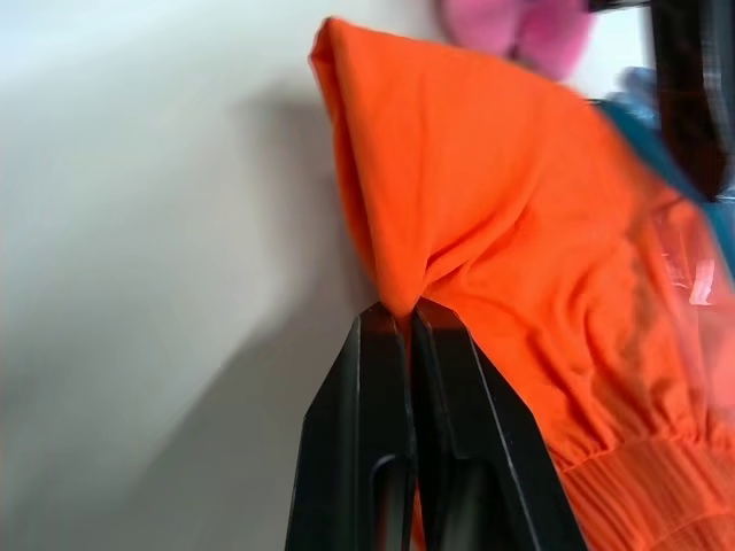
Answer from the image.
**Question:** Along the viewing direction, how far away is point 239,95?
(A) 7.4 inches (B) 3.2 inches (C) 4.9 inches
**Answer:** C

**Question:** So how far away from us is point 595,107 in this picture?
(A) 3.1 inches (B) 6.8 inches (C) 14.7 inches (D) 1.4 inches
**Answer:** B

**Question:** In the actual world, point 530,412 is how far from point 160,350?
(A) 0.8 inches (B) 1.2 inches (C) 2.8 inches (D) 1.8 inches
**Answer:** C

